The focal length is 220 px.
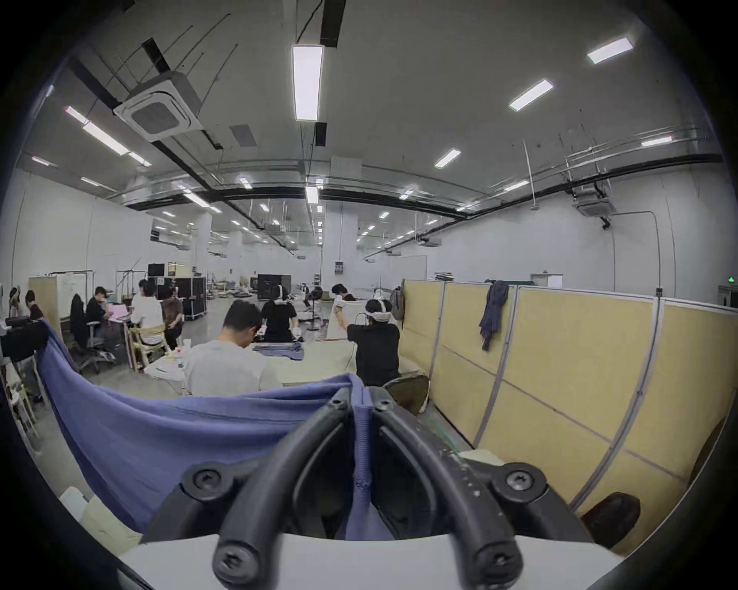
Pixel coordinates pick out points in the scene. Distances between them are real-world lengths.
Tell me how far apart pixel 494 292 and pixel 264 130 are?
616.7 centimetres

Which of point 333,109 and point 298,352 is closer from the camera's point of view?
point 298,352

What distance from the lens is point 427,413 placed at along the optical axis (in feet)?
6.742

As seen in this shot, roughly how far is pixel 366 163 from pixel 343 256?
3.209 meters

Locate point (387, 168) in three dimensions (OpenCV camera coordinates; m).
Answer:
(0.598, -4.234, 6.432)

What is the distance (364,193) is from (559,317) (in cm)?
569.9

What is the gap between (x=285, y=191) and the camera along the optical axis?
5154 mm

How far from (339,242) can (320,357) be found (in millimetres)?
4545

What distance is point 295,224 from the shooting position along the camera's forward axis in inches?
262.05

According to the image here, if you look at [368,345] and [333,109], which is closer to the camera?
[368,345]

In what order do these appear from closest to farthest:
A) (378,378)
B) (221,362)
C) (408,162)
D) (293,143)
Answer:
(221,362) → (378,378) → (293,143) → (408,162)

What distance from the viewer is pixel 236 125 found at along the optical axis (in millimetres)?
3684

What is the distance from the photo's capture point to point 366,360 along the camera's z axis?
1.470 metres

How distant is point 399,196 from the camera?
636.9cm

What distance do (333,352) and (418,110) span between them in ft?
16.587

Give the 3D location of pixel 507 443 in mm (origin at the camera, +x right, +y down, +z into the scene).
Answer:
(962, 1028, 1082)

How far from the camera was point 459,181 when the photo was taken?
657.8 centimetres

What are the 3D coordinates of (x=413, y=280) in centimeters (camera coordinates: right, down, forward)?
(61.5, -20.7, 296.4)

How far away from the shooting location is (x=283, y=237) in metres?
6.730

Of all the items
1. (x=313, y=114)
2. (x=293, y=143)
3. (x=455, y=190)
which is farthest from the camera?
(x=455, y=190)

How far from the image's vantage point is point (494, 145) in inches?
165.98

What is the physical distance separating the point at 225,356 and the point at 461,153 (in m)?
6.845
